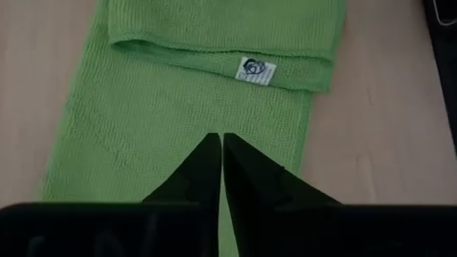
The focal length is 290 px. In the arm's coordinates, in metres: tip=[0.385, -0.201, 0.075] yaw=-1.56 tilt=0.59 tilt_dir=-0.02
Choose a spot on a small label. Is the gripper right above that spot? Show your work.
Small label: pixel (254, 70)
Where the gripper would land: (213, 157)
Gap right in the picture: about 0.027 m
Gap up in the picture: about 0.055 m
Picture right, in the arm's axes = (cos(yaw), sin(yaw)) = (cos(-1.56), sin(-1.56)) = (0.011, -1.000)
Picture up, in the arm's axes = (-sin(yaw), cos(yaw)) = (1.000, 0.011)
Move = gap right * picture right + gap up * picture up = 0.027 * (0.011, -1.000) + 0.055 * (1.000, 0.011) = (0.055, -0.026) m
Target = tip + move = (0.385, -0.201) + (0.055, -0.026) = (0.440, -0.227) m
Distance to move = sqrt(0.055^2 + (-0.026)^2) = 0.061 m
Lined up (within 0.02 m)? 0.061 >= 0.02, so no
